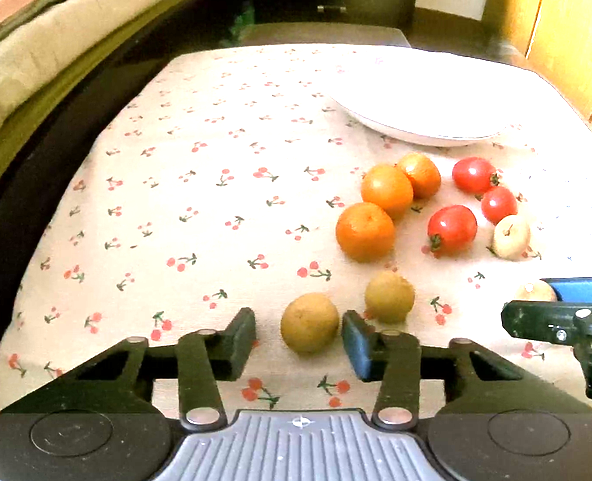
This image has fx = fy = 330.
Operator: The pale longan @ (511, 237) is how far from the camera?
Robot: 6.8 in
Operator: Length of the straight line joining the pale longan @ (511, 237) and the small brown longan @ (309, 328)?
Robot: 5.5 in
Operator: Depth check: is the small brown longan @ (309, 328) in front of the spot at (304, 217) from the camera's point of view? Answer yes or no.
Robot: Yes
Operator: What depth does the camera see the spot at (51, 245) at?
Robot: 7.6 in
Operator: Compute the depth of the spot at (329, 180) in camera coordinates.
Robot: 9.1 in
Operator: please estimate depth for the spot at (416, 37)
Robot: 42.8 in
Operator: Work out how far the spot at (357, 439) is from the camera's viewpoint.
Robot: 2.1 in
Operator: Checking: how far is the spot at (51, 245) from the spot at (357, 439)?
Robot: 9.6 in
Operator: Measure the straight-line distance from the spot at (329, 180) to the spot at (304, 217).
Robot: 1.5 in
